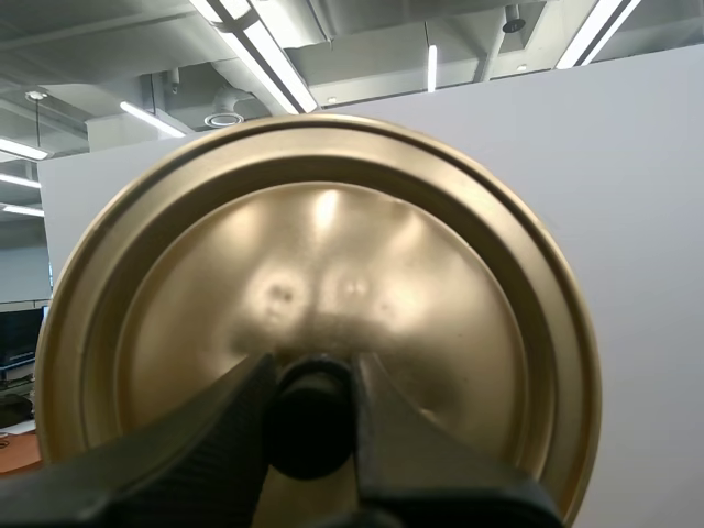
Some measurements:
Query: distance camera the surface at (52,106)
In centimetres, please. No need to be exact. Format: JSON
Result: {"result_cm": 348}
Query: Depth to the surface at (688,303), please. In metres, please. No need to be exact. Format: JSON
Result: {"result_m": 0.47}
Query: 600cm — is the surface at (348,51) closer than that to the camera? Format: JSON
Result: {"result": true}
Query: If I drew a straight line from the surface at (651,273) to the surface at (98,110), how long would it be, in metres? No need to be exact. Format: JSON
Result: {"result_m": 4.21}
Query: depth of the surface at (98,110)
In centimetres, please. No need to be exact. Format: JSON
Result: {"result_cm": 358}
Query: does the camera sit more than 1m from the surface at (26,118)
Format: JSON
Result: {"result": true}
